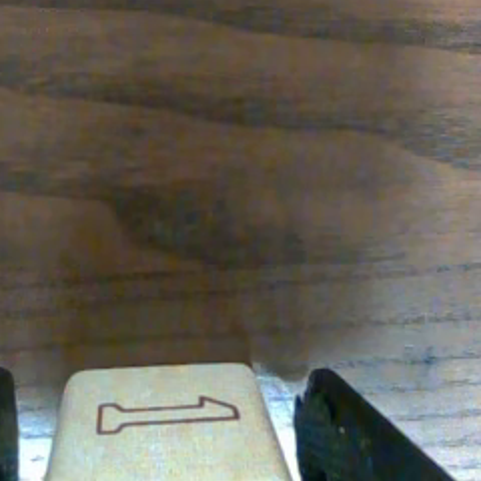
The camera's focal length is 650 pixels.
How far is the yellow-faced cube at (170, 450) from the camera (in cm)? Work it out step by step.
Actual span ≈ 2.7 cm
Edges: (53, 450), (279, 450)
Apparent span = 279 − 53 = 226 px
Depth = focal length × actual span ÷ apparent span = 650 × 2.7 ÷ 226 = 7.8 cm
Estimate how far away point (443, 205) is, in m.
0.10
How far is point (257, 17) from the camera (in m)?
0.09
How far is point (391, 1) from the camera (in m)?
0.09
